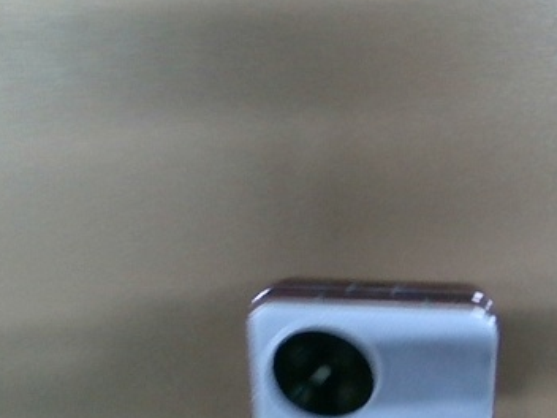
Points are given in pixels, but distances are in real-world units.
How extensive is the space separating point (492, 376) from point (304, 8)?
121 mm

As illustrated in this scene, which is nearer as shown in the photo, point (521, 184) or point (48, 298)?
point (521, 184)

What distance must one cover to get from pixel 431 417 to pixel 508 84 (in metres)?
0.105

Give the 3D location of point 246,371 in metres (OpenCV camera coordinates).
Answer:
(-0.011, 0.055, 0.210)

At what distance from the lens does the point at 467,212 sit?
0.571 feet

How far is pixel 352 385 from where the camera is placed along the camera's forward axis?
0.621 feet

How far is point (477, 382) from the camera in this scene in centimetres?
18.0

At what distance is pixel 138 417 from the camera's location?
0.225 meters

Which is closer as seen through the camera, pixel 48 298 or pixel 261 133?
pixel 261 133

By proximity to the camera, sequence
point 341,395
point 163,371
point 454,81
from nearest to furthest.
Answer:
point 454,81 < point 341,395 < point 163,371

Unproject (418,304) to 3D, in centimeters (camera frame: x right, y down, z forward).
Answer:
(4.2, 2.9, 18.1)

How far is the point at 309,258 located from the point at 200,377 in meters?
0.060

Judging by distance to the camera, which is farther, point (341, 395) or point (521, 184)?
point (341, 395)

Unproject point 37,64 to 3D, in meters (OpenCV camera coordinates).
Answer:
(-0.070, -0.042, 0.193)

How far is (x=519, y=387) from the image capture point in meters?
0.187

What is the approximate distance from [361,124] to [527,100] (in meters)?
0.047

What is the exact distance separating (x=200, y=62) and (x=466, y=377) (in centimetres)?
12.2

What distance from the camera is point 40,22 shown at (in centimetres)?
18.8

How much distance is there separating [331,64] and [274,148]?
30mm

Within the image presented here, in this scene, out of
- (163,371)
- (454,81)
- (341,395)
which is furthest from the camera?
(163,371)

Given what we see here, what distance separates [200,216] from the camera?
0.641 ft

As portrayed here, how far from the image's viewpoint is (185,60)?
0.181 m

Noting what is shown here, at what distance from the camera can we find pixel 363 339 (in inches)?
7.25
